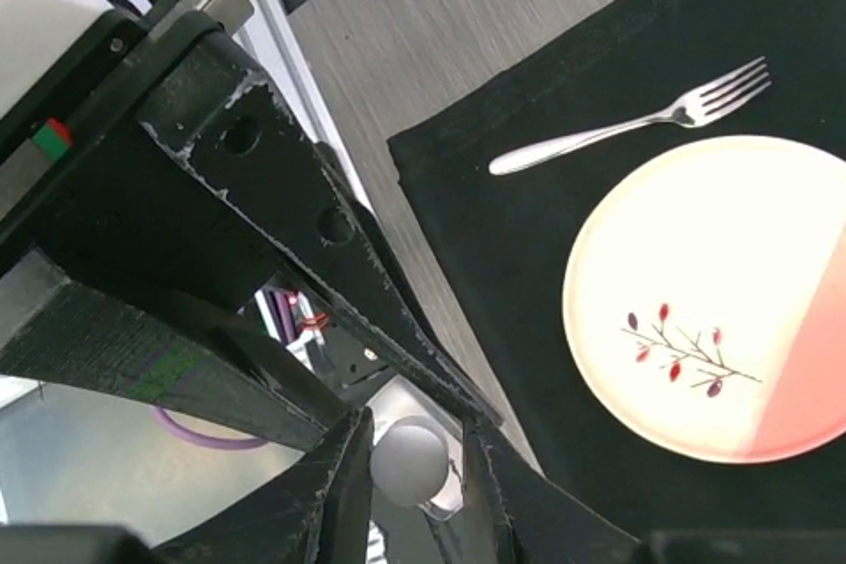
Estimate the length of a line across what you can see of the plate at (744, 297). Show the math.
Physical size: about 20.7 cm
Opposite edges: (742, 137), (742, 462)
Size in pixels = 462 - 137 = 325 px
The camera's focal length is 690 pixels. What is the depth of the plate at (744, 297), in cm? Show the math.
Distance from the camera = focal length * physical size / size in pixels = 690 * 20.7 / 325 = 43.9 cm
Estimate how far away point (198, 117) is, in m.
0.112
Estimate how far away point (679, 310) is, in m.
0.448
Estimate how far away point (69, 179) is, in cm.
11.4
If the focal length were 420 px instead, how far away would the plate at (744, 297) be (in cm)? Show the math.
Distance from the camera = focal length * physical size / size in pixels = 420 * 20.7 / 325 = 26.8 cm
